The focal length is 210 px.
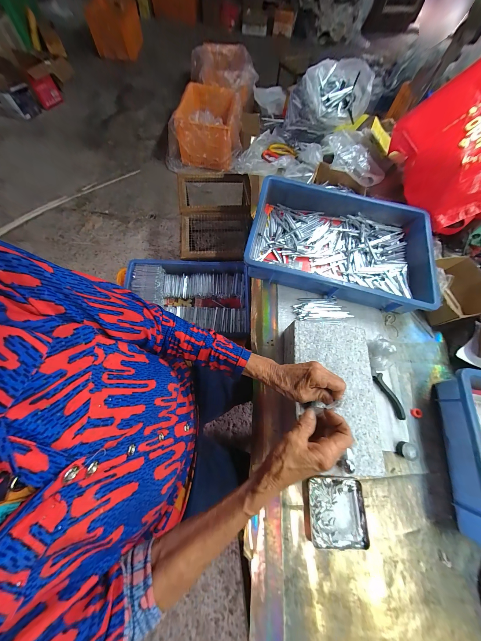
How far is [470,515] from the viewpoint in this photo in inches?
13.54

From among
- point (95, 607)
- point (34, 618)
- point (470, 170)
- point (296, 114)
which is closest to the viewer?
point (34, 618)

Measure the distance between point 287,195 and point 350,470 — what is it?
0.628m

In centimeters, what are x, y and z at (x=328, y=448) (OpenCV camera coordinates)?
(10.3, 15.0, 24.3)

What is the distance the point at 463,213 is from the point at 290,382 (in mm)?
650

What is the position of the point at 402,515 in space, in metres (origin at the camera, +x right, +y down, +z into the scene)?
(0.289, 0.347, 0.368)

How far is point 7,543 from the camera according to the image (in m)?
0.128

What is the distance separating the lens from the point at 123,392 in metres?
0.224

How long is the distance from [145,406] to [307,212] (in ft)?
2.027

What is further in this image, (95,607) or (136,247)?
(136,247)

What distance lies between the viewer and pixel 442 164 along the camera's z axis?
19.81 inches

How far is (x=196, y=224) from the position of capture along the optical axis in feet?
3.810

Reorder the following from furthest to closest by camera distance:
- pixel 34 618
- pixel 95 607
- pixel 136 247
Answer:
pixel 136 247 > pixel 95 607 > pixel 34 618

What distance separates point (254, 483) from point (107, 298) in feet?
0.923

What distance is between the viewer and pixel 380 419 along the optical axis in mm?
423

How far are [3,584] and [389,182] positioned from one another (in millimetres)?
1011

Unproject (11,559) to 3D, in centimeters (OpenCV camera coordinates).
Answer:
(-14.3, 15.0, 13.0)

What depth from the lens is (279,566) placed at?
33.0cm

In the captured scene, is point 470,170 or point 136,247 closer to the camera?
point 470,170

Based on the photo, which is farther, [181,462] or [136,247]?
[136,247]

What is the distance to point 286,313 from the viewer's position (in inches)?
19.29

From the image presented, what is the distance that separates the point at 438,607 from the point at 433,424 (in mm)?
276

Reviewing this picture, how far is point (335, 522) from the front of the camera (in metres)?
0.356
